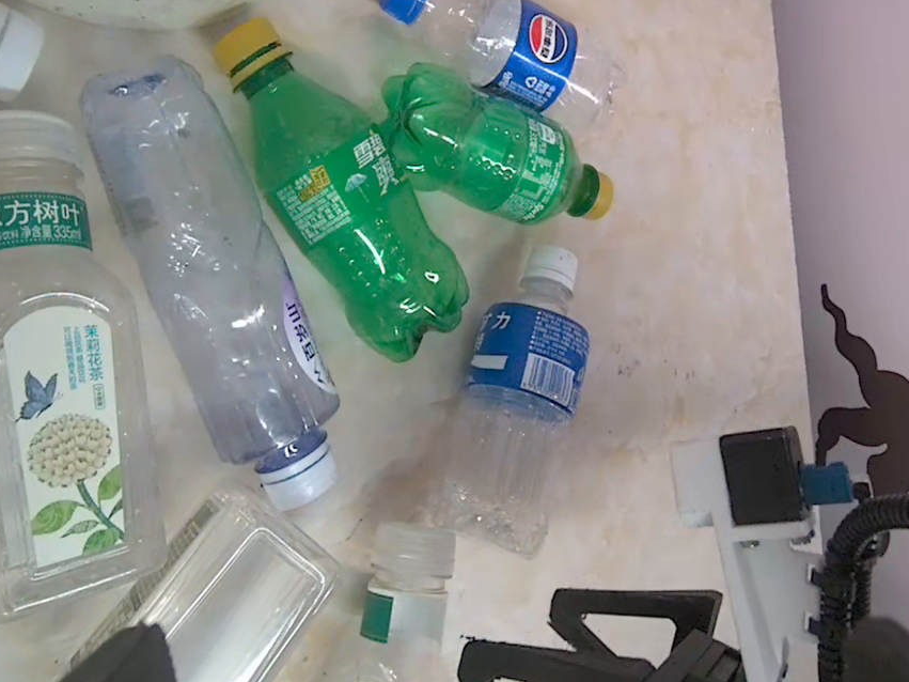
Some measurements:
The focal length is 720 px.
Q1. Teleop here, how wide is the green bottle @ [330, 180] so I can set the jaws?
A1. Best guess: 5.6 cm.

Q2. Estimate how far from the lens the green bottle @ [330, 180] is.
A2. Looks like 31.9 cm.

